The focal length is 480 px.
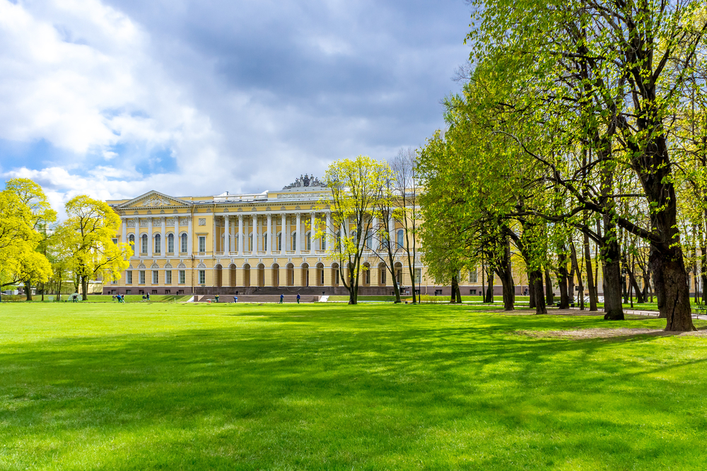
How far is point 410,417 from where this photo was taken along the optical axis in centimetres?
574

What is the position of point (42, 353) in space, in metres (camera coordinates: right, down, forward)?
(-7.35, 2.78, 11.40)

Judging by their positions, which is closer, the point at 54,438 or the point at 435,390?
the point at 54,438

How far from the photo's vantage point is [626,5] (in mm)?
13273

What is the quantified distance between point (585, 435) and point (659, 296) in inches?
604

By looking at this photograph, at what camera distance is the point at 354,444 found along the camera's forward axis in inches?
189

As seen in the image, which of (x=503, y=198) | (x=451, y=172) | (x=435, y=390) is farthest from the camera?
(x=451, y=172)

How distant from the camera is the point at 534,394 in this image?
6.90 m

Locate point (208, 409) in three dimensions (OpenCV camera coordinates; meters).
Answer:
(-1.86, 2.23, 6.21)

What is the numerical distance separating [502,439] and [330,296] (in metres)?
60.0

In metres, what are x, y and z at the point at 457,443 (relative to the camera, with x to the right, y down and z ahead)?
(1.04, 2.09, 4.86)

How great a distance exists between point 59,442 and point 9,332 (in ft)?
47.3

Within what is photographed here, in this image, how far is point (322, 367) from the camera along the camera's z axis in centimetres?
919

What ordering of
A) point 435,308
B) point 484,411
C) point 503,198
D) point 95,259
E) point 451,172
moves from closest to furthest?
1. point 484,411
2. point 503,198
3. point 451,172
4. point 435,308
5. point 95,259

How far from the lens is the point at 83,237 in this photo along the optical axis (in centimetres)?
5506

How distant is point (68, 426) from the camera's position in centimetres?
552

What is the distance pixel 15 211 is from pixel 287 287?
39.4 meters

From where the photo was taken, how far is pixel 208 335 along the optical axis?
1538cm

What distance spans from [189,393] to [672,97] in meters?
12.7

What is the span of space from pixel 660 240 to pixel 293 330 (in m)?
12.1

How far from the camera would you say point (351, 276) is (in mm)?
44188

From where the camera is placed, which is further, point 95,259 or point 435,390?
point 95,259

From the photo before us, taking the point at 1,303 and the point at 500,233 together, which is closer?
the point at 500,233
